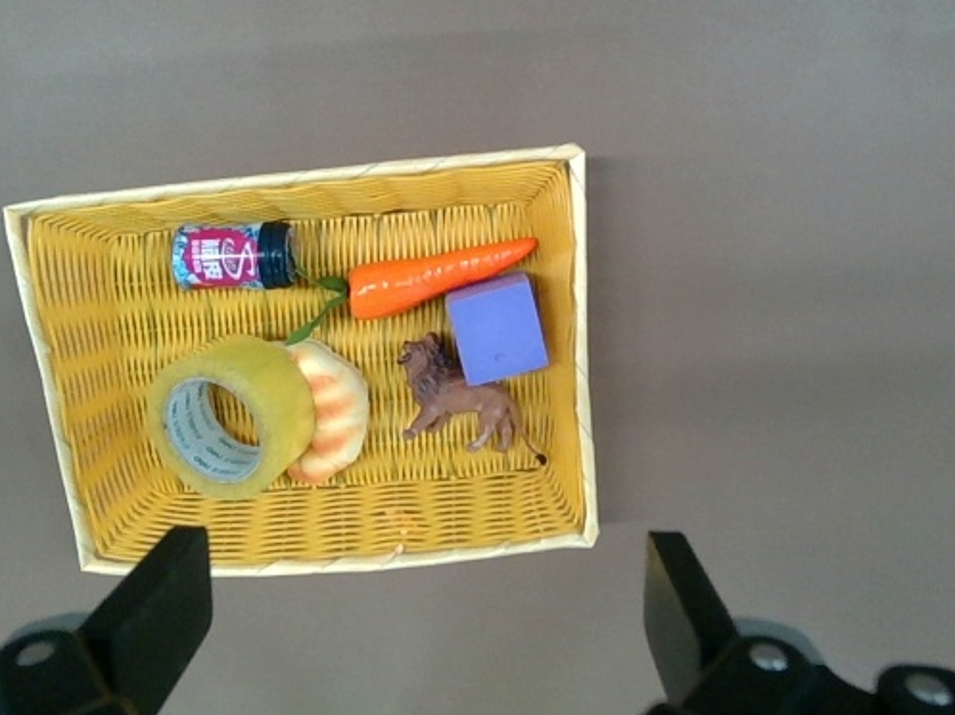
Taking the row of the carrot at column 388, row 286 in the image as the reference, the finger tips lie below it.
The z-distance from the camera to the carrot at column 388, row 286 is 531mm.
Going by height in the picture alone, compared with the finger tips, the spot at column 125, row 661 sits lower.
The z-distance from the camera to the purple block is 511mm.
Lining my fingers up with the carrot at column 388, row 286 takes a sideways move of 54mm to the left.
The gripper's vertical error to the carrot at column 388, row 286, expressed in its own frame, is 12mm up.
